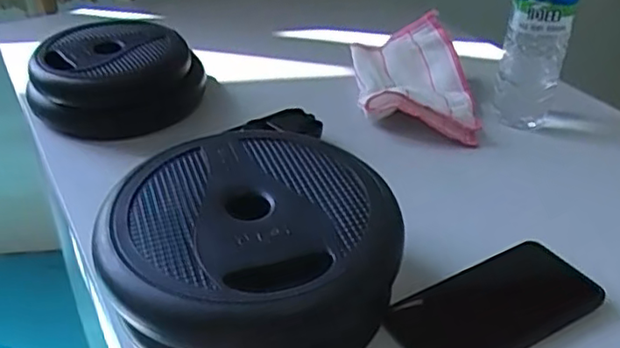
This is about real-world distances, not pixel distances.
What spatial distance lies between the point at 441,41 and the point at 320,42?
20.0 centimetres

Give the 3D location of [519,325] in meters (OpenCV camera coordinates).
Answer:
(0.147, 0.107, 0.449)

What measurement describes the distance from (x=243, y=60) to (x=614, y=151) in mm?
447

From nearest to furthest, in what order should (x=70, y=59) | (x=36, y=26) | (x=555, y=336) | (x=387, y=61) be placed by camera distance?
(x=555, y=336) < (x=70, y=59) < (x=387, y=61) < (x=36, y=26)

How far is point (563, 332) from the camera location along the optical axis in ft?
1.483

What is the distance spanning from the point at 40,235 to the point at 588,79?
1640mm

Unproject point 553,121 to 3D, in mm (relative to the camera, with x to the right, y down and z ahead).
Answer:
(261, -56, 694)

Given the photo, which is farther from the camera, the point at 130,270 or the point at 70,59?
the point at 70,59

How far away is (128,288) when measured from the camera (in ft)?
1.239

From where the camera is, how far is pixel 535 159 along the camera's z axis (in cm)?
67.1

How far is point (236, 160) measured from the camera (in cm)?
48.0

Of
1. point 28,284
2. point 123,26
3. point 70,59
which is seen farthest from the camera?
point 28,284

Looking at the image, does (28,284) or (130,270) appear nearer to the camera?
(130,270)

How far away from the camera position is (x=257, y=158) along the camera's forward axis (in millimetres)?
477

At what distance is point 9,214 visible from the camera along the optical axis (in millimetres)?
1768

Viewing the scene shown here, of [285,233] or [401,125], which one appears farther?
[401,125]

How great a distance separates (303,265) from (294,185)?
81mm

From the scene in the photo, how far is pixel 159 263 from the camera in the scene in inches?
14.94

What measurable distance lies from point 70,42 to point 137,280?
0.408m

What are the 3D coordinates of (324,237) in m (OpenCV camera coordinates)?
(0.009, 0.041, 0.403)

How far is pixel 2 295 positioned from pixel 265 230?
1345 mm

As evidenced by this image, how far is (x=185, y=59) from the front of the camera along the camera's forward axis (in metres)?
0.684

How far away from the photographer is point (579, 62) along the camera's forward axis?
1.794 metres
